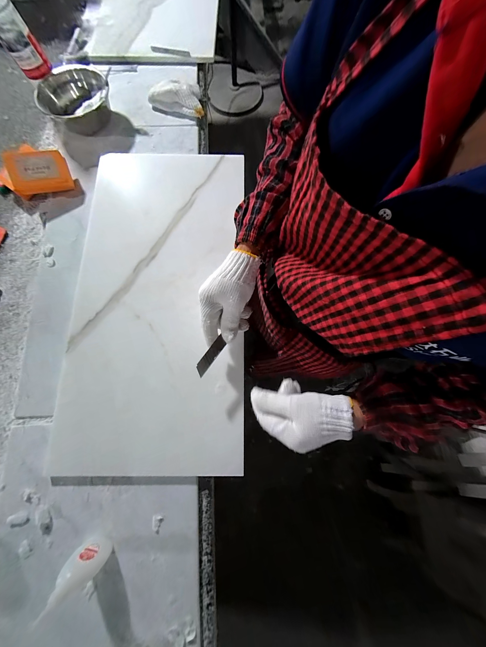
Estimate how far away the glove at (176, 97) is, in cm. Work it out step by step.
Endpoints: (148, 96), (202, 107)
Actual size ≈ 12.6 cm
Size in pixels = √((202 − 148)² + (107 − 96)²) = 55 px
Focal length ≈ 210 px
Depth = focal length × actual size / size in pixels = 210 × 12.6 / 55 = 48.1 cm
